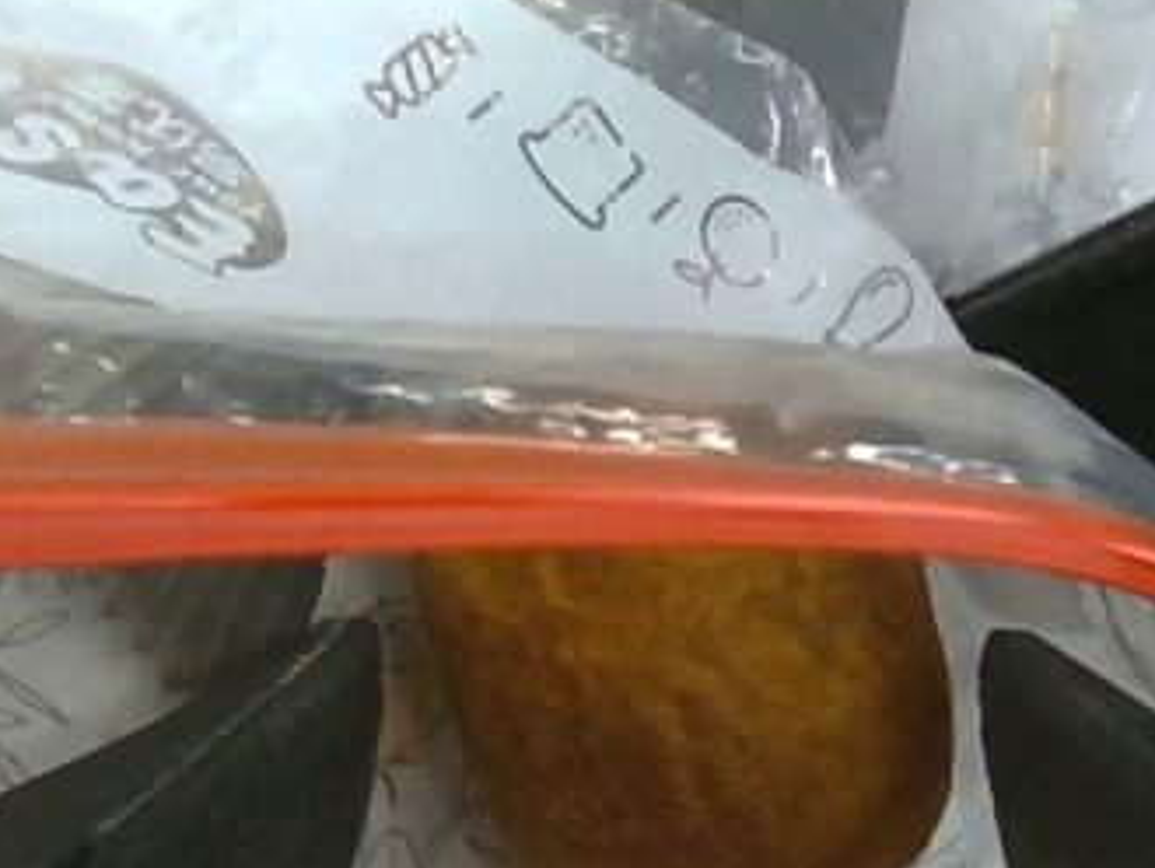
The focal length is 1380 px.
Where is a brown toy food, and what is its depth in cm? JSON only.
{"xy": [684, 764], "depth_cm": 12.9}
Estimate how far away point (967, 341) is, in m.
0.157
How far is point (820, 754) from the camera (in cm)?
13.0
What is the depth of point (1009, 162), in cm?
21.1
